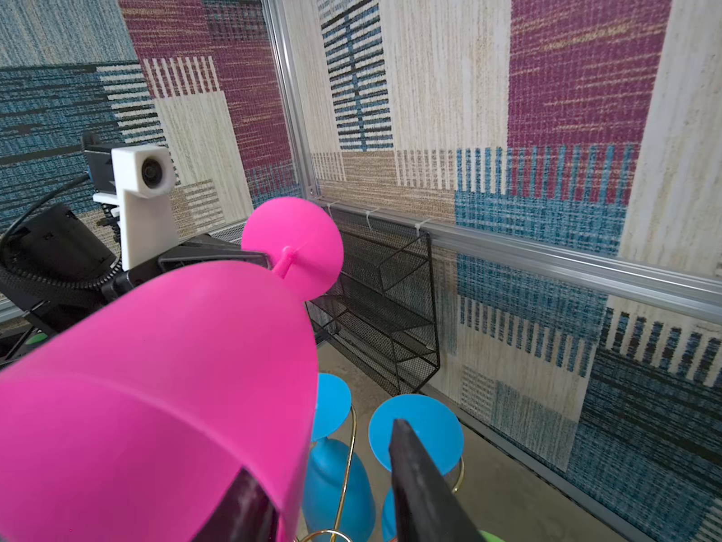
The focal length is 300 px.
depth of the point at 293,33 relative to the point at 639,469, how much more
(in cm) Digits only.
17.3

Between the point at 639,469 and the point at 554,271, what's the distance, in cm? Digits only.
31.7

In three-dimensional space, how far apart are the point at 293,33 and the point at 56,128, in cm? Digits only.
47.8

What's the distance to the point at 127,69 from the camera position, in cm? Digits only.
51.7

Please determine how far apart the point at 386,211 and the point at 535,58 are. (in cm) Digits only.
32.5

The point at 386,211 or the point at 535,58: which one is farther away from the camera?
point at 386,211

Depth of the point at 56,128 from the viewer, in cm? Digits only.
47.4

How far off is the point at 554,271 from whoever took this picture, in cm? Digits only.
39.4

